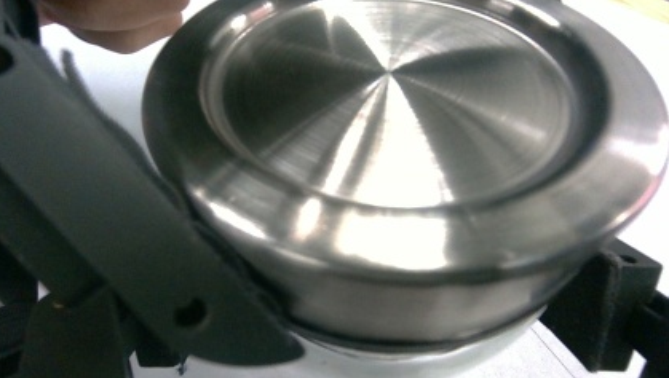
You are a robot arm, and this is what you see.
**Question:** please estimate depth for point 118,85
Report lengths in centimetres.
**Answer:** About 27.3cm from the camera.

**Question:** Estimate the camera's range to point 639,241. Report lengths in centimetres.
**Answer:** Estimated at 17.7cm.

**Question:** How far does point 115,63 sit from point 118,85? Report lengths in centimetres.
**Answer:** Best guess: 3.4cm.

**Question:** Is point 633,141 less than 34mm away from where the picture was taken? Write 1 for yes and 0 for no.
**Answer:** 0

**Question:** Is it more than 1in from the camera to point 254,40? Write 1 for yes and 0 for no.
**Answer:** 1

